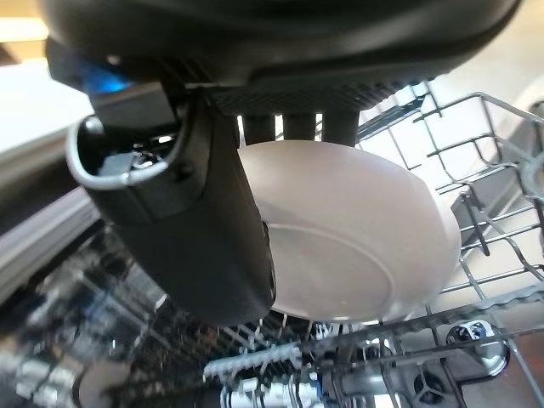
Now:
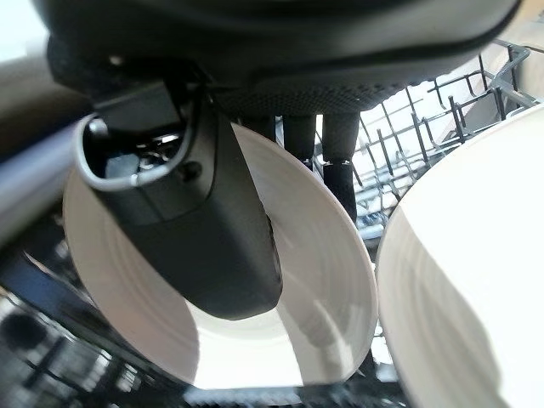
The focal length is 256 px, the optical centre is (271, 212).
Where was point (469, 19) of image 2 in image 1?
on the gripper
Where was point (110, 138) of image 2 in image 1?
on the gripper
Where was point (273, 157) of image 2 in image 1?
moved
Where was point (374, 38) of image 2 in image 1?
on the gripper
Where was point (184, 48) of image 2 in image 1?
on the gripper
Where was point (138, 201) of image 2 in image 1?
on the gripper
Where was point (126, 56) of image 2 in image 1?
on the gripper
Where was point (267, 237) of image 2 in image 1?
on the gripper
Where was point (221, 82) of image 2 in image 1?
on the gripper
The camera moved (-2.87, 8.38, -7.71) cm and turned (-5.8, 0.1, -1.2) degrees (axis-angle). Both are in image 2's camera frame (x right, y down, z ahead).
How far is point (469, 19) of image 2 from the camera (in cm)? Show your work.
In image 1: it moves with the camera, so can't triangulate
Estimated depth ≈ 4.9 cm
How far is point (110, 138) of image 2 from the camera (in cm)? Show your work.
In image 1: it moves with the camera, so can't triangulate
Estimated depth ≈ 6.4 cm
